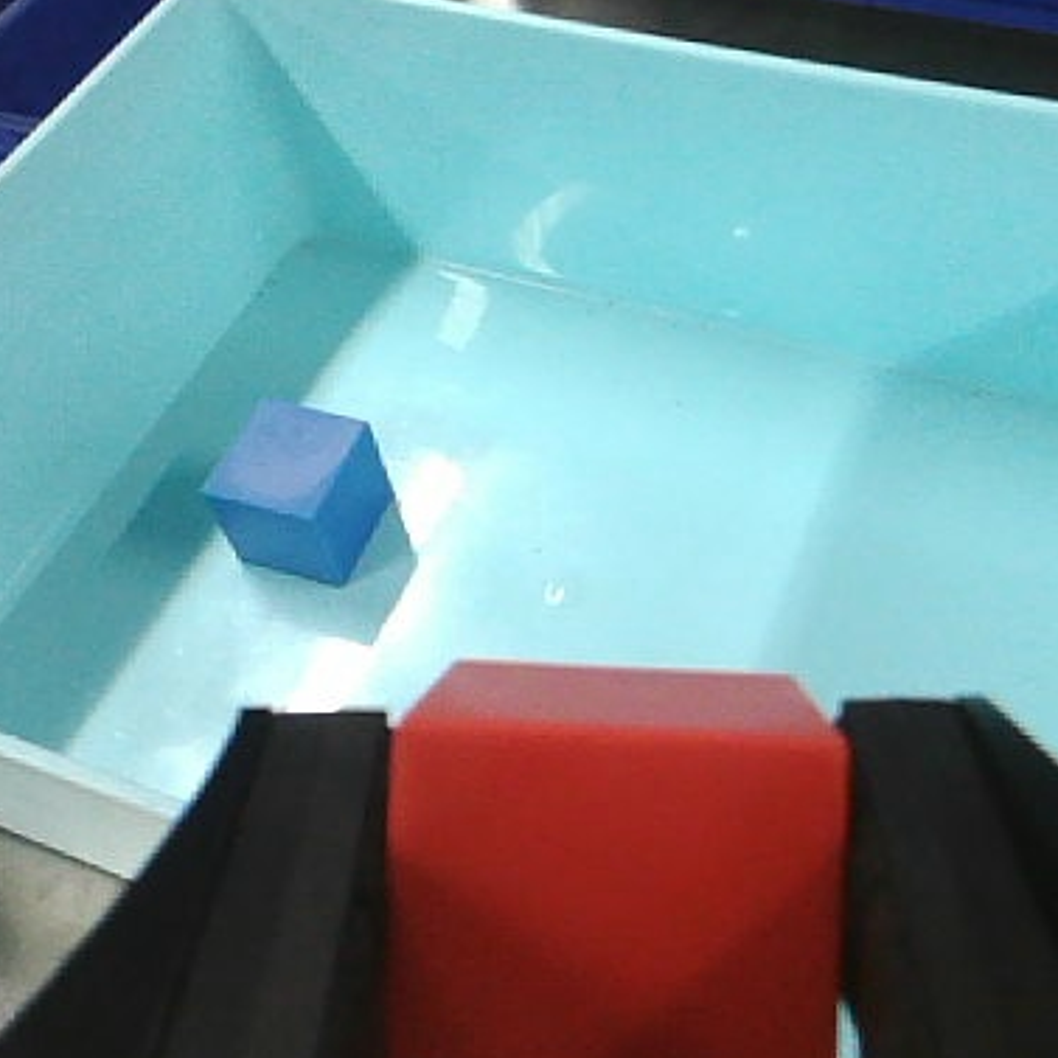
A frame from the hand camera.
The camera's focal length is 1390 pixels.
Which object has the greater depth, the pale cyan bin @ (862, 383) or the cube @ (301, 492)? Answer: the pale cyan bin
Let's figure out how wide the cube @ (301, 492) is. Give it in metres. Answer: 0.045 metres
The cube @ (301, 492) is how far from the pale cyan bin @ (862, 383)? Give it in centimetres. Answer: 17.1 centimetres
